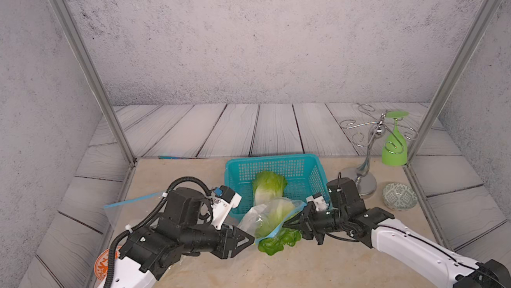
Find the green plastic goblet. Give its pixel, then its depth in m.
(395, 149), 0.868 m
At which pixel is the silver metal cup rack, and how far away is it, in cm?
(371, 121), 93.2 cm
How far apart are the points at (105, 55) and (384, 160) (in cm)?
99.0
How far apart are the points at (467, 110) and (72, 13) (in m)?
1.232
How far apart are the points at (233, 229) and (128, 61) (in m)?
0.694
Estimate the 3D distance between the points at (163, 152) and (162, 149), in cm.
1.7
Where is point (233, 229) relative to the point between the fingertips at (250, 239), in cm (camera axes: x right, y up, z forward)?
-3.5, 3.5, -6.7
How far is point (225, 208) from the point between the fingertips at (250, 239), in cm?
11.2
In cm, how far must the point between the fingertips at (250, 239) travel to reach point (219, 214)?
11.2
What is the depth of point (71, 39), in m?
0.870
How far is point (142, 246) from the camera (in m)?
0.493
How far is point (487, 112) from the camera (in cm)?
85.9
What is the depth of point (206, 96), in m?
1.061
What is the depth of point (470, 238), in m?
0.931
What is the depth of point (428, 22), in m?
0.869
